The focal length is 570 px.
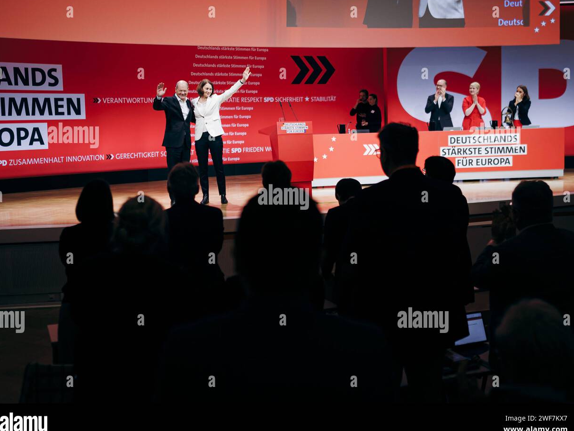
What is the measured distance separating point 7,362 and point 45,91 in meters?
5.57

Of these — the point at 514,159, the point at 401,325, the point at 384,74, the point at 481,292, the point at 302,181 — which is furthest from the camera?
the point at 384,74

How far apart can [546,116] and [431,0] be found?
490 centimetres

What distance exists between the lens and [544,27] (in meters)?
7.58

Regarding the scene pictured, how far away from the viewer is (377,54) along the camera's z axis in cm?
1118

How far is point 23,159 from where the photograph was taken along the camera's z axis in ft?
26.8

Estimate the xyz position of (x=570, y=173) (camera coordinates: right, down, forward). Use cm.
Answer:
(484, -71, 972)

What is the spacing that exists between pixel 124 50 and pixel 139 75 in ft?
1.44

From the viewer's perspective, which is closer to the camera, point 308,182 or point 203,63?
point 308,182

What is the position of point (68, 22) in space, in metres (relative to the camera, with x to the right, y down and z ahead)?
(-2.46, -2.17, 6.38)

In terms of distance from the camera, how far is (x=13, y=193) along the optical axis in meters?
8.26

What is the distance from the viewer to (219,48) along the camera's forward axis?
9.68 m

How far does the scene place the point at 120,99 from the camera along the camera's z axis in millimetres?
9121

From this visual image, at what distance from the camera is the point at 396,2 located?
7163mm

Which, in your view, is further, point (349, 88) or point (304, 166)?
point (349, 88)

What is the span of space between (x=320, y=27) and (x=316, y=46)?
0.83ft

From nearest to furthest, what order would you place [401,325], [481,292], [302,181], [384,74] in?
[401,325] < [481,292] < [302,181] < [384,74]

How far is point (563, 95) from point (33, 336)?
33.9 ft

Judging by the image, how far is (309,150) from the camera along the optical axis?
6.70m

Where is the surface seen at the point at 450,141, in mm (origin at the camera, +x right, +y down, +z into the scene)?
(2381, -1080, 8304)

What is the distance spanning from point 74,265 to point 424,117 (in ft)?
31.3

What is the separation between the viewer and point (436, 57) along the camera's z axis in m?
10.7
